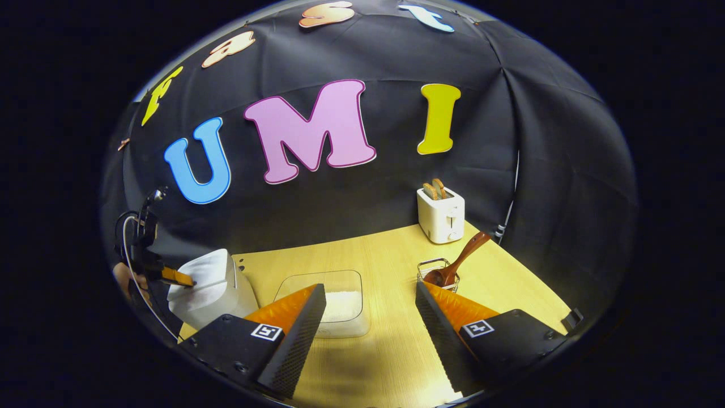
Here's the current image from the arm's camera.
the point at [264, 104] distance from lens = 0.365 meters
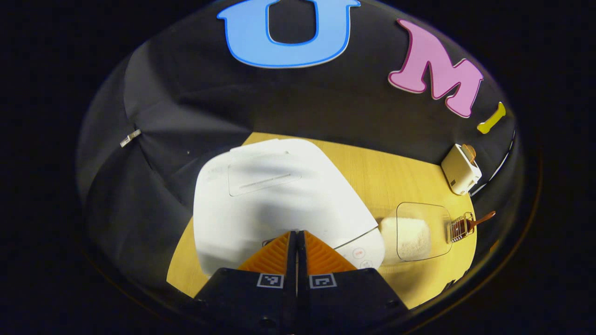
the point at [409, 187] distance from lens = 0.447 meters
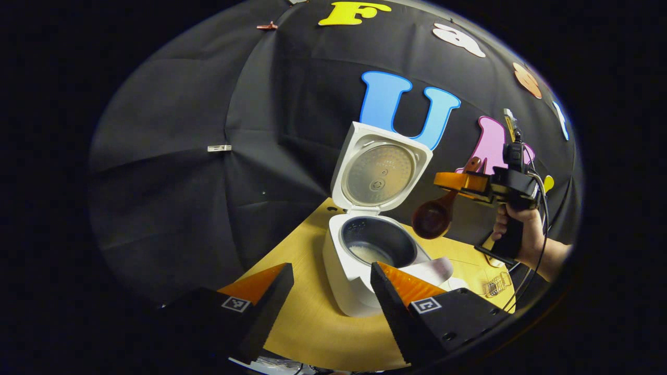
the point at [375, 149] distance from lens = 0.360 meters
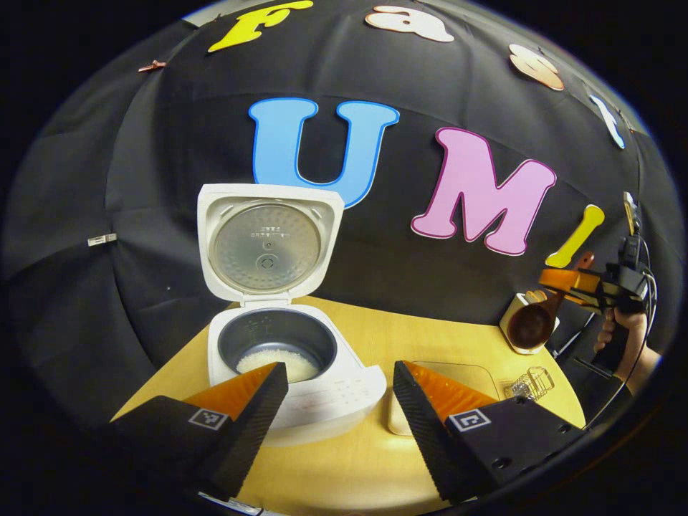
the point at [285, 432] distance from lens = 0.183 meters
